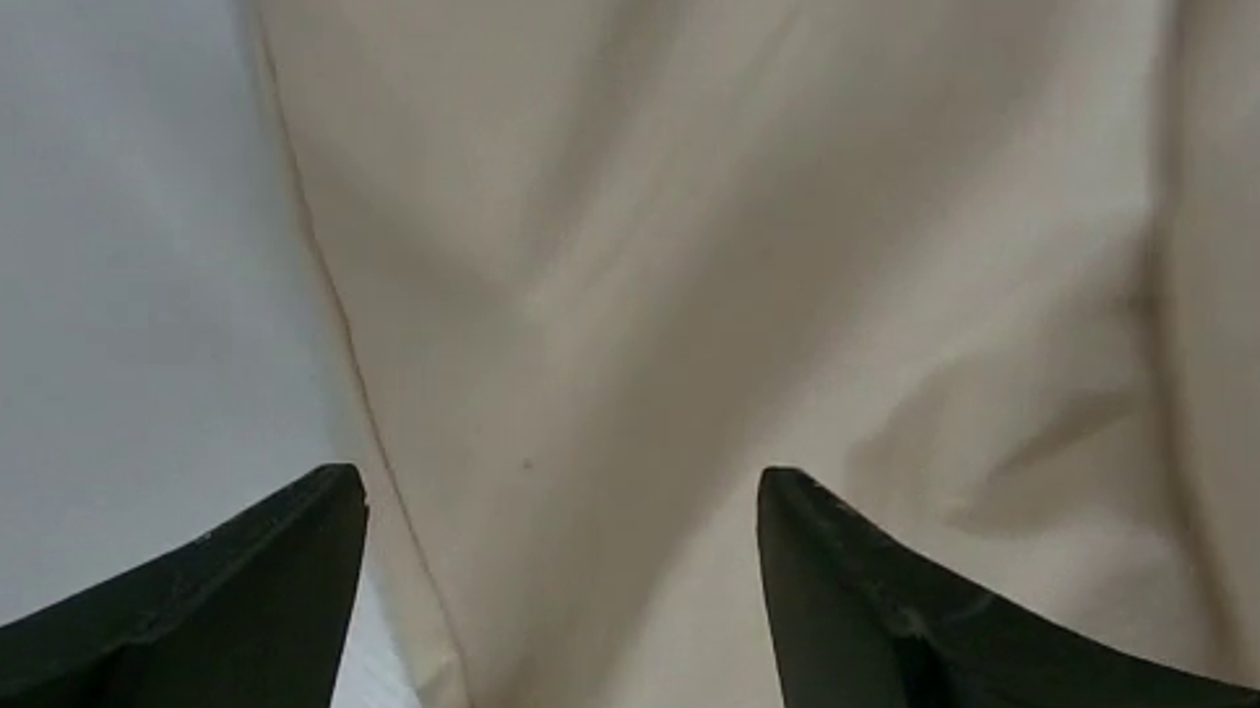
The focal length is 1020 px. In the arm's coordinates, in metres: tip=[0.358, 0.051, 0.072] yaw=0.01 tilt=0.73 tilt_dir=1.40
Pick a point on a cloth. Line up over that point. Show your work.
Cloth: at (928, 123)
Going straight down, the gripper lands at: (533, 390)
Offset right in the picture ≈ 0.095 m
Offset up in the picture ≈ 0.058 m
Picture right, in the arm's axes = (cos(yaw), sin(yaw)) = (cos(0.01), sin(0.01)) = (1.000, 0.010)
Picture up, in the arm's axes = (-sin(yaw), cos(yaw)) = (-0.010, 1.000)
Move = offset right × picture right + offset up × picture up = 0.095 × (1.000, 0.010) + 0.058 × (-0.010, 1.000) = (0.094, 0.059) m
Goal = tip + move = (0.358, 0.051) + (0.094, 0.059) = (0.452, 0.110) m
Distance to move = √(0.094² + 0.059²) = 0.111 m
Already lined up (within 0.02 m)? 0.111 ≥ 0.02, so no
